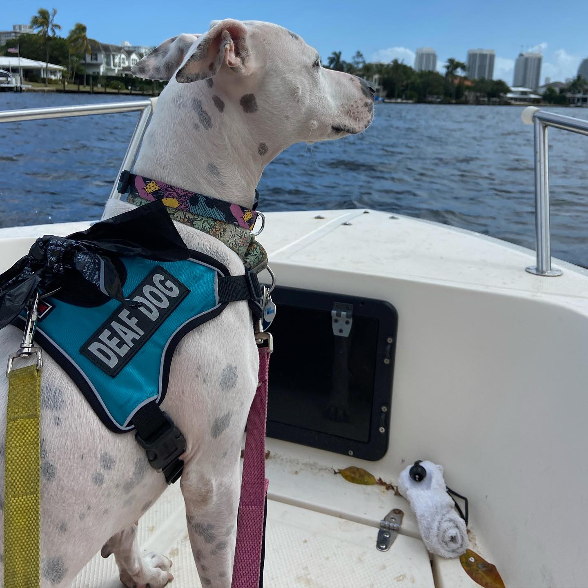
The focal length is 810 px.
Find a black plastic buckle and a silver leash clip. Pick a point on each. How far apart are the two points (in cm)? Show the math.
Black plastic buckle: at (165, 450), depth ≈ 76.8 cm
Silver leash clip: at (28, 337), depth ≈ 71.8 cm
Difference across the image ≈ 15.7 cm
Depth difference = 76.8 − 71.8 = 5.0 cm
Distance = √(difference across the image² + depth difference²) = √(15.7² + 5.0²) = 16.5 cm
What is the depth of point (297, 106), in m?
0.904
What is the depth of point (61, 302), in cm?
75.7
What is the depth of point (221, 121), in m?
0.852
